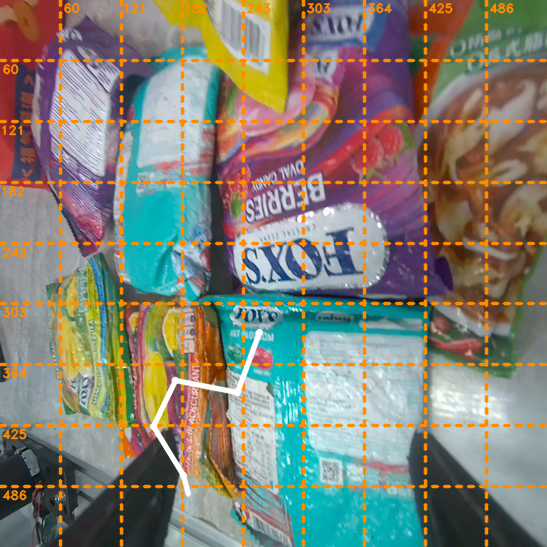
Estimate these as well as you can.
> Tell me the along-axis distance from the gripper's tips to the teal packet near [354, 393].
4.3cm
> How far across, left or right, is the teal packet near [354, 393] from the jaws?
2.9cm right
